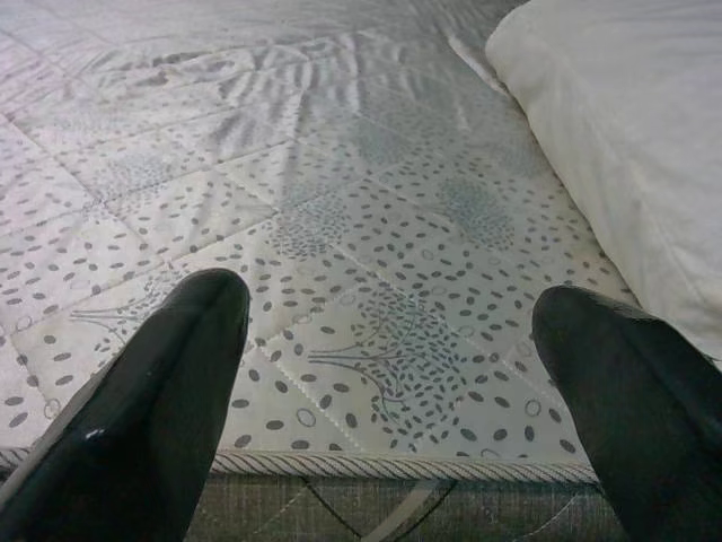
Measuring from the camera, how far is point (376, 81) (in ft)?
2.01

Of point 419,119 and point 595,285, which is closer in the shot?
point 595,285

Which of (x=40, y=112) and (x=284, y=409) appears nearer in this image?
(x=284, y=409)

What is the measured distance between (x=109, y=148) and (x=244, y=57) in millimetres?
295

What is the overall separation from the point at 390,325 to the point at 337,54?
21.19 inches

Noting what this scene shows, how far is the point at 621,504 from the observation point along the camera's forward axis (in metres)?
0.07

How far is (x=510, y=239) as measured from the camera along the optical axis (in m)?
0.37

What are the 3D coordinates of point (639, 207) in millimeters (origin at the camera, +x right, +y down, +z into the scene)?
(180, -42, 302)

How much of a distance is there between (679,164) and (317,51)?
21.62 inches

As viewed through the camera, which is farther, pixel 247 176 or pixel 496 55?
pixel 496 55

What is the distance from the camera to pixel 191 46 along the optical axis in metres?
0.66

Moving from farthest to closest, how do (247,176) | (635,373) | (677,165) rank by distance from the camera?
(247,176)
(677,165)
(635,373)

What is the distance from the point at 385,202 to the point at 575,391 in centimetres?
31.6

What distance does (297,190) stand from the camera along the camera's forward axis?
39.6 centimetres

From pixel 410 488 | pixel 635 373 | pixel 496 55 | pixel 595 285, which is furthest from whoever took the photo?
pixel 496 55

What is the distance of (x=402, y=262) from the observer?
33.4 centimetres

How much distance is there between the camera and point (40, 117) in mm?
465

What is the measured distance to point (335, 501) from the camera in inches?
8.63

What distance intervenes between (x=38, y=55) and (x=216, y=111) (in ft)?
0.97

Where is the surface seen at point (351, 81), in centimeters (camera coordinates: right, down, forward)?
(-1.9, -24.9, 60.6)

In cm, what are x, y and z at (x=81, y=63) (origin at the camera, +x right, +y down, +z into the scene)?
(-36.3, -26.4, 58.6)

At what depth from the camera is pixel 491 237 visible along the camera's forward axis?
0.37 metres

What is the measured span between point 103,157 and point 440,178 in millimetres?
309
